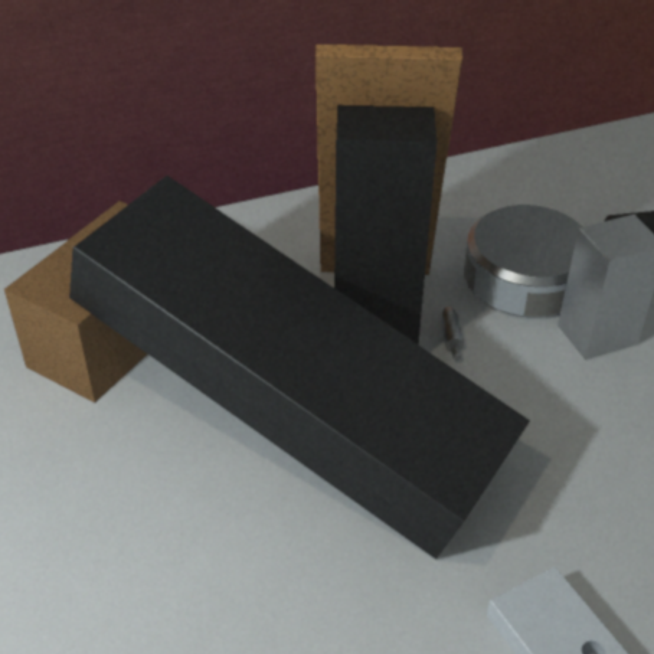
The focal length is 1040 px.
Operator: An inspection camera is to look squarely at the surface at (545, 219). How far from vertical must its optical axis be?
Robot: roughly 0°
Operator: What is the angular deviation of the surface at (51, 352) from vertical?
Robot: roughly 0°
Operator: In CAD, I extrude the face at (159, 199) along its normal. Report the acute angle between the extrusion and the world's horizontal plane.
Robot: roughly 74°
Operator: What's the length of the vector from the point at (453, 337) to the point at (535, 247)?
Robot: roughly 8.8 centimetres
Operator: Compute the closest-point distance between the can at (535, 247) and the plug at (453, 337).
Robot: roughly 2.3 centimetres
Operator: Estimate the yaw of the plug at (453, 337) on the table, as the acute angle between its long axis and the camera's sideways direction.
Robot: roughly 88°
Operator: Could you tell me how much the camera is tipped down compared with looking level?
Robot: roughly 43°
